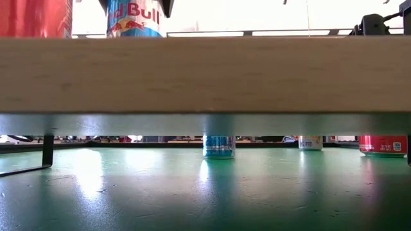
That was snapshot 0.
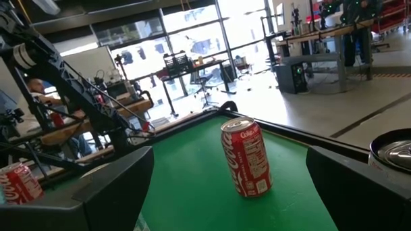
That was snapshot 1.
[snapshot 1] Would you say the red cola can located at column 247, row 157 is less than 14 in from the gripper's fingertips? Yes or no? Yes.
